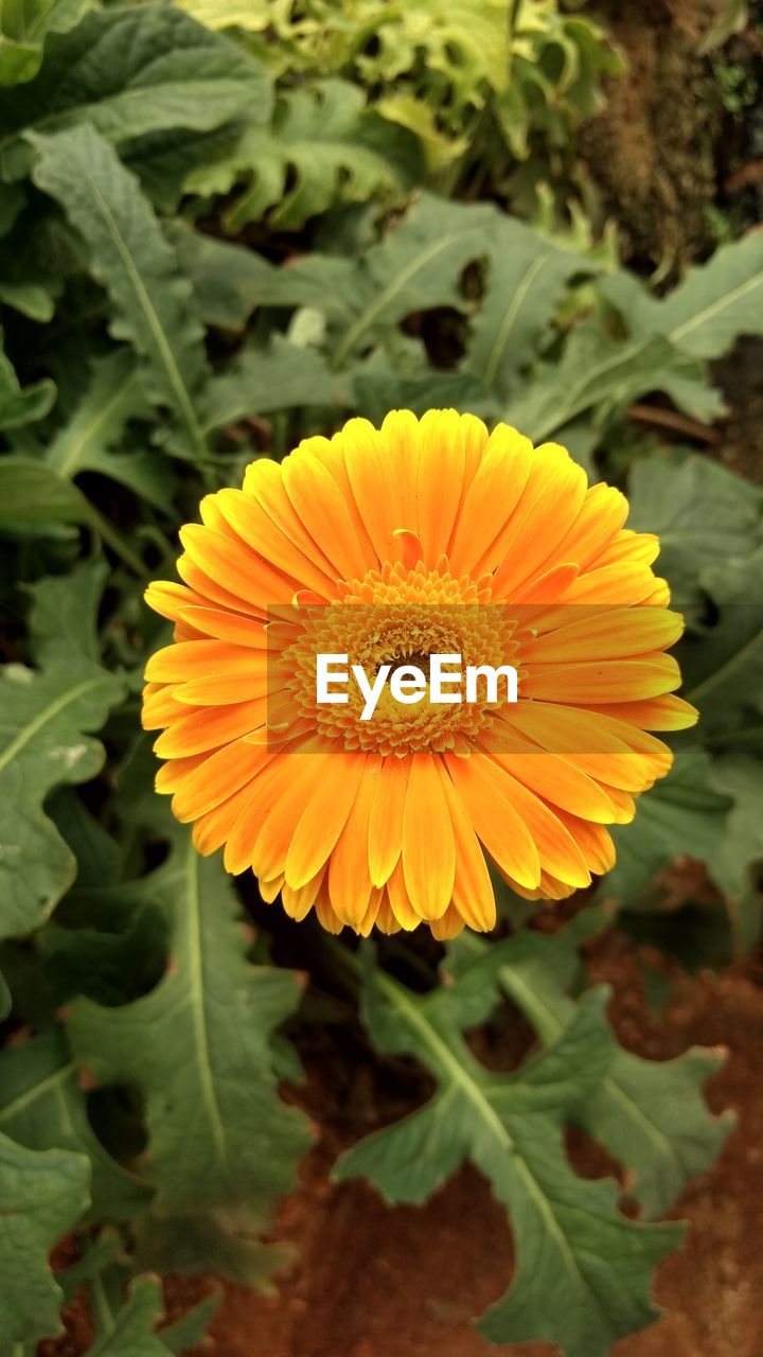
Planning a pinch grasp on the orange gerbera flower: how wide is it?
A: 9.2 cm
B: 24.0 cm
C: 38.6 cm
D: 14.9 cm
A

What's the flower center disc's width?
A: 17.0 cm
B: 4.4 cm
C: 8.6 cm
B

What's the spatial distance between the orange gerbera flower seen at (x=401, y=601) and the green leaf seen at (x=202, y=1053)?
A: 20.2 cm
B: 30.0 cm
C: 9.1 cm
D: 13.6 cm
D

